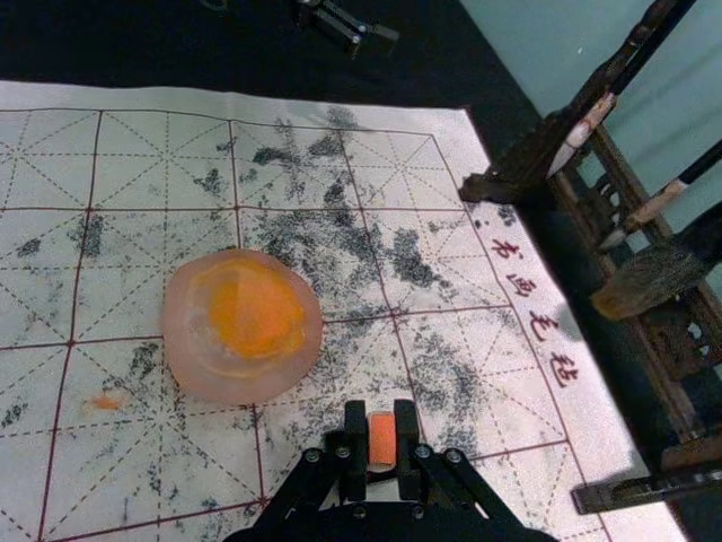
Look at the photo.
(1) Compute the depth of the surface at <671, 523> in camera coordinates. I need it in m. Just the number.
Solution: 0.273
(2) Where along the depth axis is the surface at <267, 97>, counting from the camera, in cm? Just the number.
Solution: 41.6
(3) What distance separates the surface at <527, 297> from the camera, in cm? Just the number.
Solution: 35.0
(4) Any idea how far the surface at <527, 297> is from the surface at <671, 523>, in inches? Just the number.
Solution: 6.6
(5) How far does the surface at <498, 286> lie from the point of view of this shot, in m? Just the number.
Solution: 0.351
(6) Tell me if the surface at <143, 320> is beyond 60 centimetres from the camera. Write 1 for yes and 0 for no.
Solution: 0
